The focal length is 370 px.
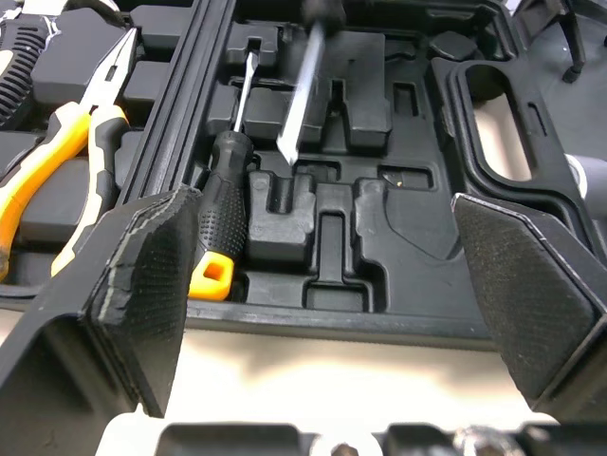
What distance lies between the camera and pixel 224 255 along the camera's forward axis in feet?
0.514

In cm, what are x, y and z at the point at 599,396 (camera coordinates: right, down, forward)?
(4.7, 2.7, 5.8)

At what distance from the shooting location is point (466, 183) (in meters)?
0.188

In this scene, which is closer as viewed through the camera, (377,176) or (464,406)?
(464,406)

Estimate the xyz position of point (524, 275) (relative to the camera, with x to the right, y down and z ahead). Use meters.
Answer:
(0.043, 0.010, 0.072)

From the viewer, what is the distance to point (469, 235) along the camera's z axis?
0.094m

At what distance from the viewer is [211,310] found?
0.466 feet

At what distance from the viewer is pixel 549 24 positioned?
0.751 feet

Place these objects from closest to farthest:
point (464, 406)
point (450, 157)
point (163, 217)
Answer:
point (163, 217) → point (464, 406) → point (450, 157)

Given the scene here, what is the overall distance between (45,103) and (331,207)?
0.182 metres

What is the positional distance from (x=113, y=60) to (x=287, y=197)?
0.143 m

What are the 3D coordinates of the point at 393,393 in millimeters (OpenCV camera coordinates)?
(32, 61, 134)

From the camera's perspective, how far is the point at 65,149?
0.616 ft

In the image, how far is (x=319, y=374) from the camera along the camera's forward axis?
139 mm

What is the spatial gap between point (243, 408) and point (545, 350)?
10.4 centimetres

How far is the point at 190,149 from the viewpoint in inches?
7.43

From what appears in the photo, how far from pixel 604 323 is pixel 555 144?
0.592 feet

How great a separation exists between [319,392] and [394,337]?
3.4cm

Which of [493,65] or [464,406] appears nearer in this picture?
[464,406]

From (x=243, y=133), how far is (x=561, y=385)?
0.183m

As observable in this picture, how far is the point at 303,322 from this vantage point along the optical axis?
140mm

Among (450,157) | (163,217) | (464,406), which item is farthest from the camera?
(450,157)

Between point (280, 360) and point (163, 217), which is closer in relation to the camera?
point (163, 217)
